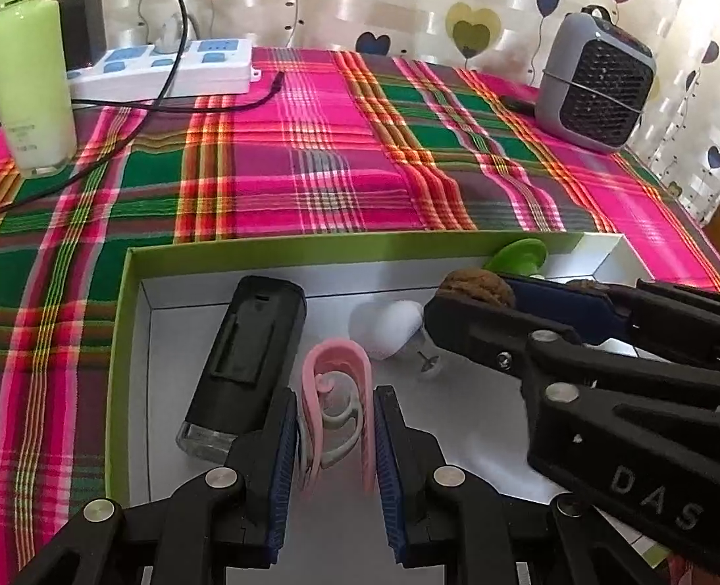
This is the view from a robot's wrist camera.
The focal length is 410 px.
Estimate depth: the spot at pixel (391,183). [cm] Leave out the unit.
22.5
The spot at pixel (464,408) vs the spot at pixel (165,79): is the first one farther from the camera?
no
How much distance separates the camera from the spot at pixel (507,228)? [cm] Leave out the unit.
22.9
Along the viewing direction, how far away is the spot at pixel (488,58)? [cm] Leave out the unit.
43.8
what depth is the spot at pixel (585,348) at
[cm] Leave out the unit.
8.7
